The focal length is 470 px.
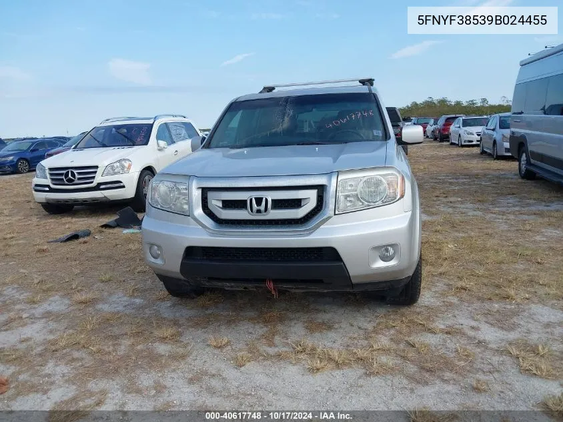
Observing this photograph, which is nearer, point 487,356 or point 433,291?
point 487,356

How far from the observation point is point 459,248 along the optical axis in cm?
509

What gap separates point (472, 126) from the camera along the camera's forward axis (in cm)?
2048

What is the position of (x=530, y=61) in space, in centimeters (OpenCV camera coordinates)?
(481, -288, 897)

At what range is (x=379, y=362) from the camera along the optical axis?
9.31ft

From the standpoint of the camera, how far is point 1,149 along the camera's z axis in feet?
80.1

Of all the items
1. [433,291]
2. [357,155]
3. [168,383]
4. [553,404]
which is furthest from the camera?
[433,291]

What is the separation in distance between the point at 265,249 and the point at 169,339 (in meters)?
1.00

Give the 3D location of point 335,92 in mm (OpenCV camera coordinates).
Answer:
(524, -1158, 4539)

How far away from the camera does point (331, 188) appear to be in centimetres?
294

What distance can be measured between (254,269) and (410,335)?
1.17 m

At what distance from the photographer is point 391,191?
3.02 metres

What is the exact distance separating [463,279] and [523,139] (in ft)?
21.2

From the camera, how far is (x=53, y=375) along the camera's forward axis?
2866mm

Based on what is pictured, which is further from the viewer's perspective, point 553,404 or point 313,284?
point 313,284

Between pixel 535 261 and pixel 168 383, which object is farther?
pixel 535 261

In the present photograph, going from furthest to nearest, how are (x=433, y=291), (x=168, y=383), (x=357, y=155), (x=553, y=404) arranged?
1. (x=433, y=291)
2. (x=357, y=155)
3. (x=168, y=383)
4. (x=553, y=404)

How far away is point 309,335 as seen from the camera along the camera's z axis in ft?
10.7

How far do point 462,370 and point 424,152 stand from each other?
18.3 m

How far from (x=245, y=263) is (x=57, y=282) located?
263 cm

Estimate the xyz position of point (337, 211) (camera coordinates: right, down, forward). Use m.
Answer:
(0.36, 0.00, 2.93)

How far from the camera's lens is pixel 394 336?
3.16 metres

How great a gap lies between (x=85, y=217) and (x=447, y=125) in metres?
21.9
